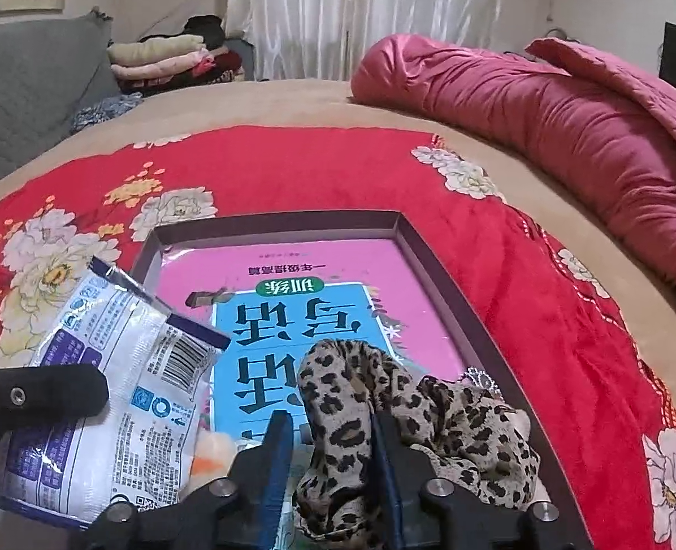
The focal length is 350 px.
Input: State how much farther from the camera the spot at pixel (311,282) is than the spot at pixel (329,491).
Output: 18.0 cm.
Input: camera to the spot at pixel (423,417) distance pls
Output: 10.9 cm.
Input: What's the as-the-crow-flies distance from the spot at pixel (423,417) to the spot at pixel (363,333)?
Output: 12.2 cm.
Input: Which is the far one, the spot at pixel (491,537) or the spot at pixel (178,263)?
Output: The spot at pixel (178,263).
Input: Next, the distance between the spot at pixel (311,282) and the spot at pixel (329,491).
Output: 19.0 cm.
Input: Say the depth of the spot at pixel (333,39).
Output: 224.7 cm.
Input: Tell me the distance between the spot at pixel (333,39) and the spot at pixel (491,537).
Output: 289.2 cm.
